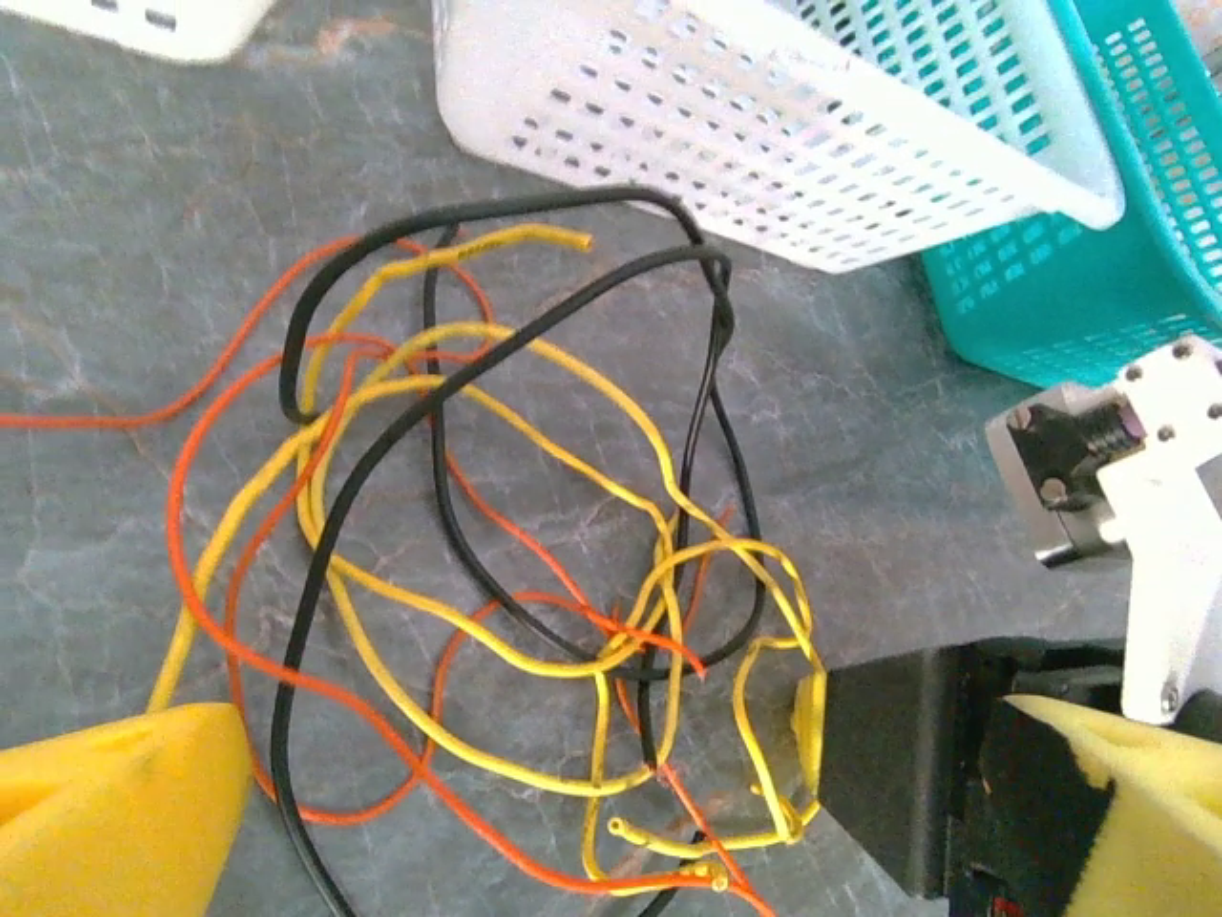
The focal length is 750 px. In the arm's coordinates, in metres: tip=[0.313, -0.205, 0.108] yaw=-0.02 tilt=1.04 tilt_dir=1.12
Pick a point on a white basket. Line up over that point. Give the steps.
White basket: at (804, 153)
Going straight down, the gripper lands at: (363, 774)
Gap right in the image ≈ 0.088 m
Gap up in the image ≈ 0.174 m
Image right, in the arm's axes = (cos(yaw), sin(yaw)) = (cos(-0.02), sin(-0.02)) = (1.000, -0.020)
Image up, in the arm's axes = (-sin(yaw), cos(yaw)) = (0.020, 1.000)
Move = gap right × image right + gap up × image up = 0.088 × (1.000, -0.020) + 0.174 × (0.020, 1.000) = (0.091, 0.172) m
Goal = tip + move = (0.313, -0.205) + (0.091, 0.172) = (0.404, -0.033) m
Distance to move = √(0.091² + 0.172²) = 0.195 m
Lined up before moving (within 0.02 m)? 0.195 ≥ 0.02, so no
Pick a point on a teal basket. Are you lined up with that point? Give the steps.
Teal basket: at (1045, 300)
Going straight down, the gripper lands at: (363, 774)
Gap right in the image ≈ 0.242 m
Gap up in the image ≈ 0.188 m
Image right, in the arm's axes = (cos(yaw), sin(yaw)) = (cos(-0.02), sin(-0.02)) = (1.000, -0.020)
Image up, in the arm's axes = (-sin(yaw), cos(yaw)) = (0.020, 1.000)
Move = gap right × image right + gap up × image up = 0.242 × (1.000, -0.020) + 0.188 × (0.020, 1.000) = (0.246, 0.183) m
Goal = tip + move = (0.313, -0.205) + (0.246, 0.183) = (0.559, -0.022) m
Distance to move = √(0.246² + 0.183²) = 0.307 m
Lined up (within 0.02 m)? 0.307 ≥ 0.02, so no
